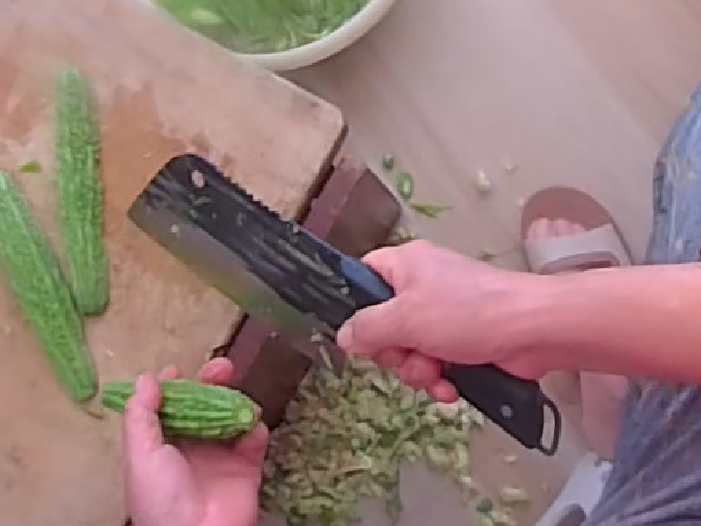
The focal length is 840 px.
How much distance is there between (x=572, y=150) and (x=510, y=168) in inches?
2.38

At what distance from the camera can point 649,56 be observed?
0.784 metres

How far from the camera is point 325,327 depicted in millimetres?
493

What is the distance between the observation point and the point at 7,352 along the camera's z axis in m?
0.635

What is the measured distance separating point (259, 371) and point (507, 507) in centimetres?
26.8

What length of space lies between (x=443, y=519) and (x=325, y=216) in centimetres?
35.3

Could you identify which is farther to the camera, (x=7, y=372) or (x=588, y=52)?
(x=588, y=52)

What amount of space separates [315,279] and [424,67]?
422 mm

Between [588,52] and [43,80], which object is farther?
[588,52]

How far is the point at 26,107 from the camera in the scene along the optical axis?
647mm

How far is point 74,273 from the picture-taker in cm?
62.4

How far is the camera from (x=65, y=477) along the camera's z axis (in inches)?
24.29

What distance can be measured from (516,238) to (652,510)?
1.241 ft

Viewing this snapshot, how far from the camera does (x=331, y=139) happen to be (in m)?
0.602

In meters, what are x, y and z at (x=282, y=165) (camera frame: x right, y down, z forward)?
(-0.048, -0.070, 0.604)

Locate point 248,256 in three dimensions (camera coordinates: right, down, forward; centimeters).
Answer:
(-6.1, -0.4, 50.2)

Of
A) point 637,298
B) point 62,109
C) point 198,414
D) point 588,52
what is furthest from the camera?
point 588,52

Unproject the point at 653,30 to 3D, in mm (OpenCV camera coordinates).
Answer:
(287, -219, 786)

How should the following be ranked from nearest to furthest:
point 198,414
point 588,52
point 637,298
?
point 637,298, point 198,414, point 588,52

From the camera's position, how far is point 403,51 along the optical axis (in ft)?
2.762

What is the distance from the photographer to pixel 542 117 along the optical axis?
2.650 ft

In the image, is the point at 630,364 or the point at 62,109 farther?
the point at 62,109

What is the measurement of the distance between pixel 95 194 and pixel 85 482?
21.1 cm
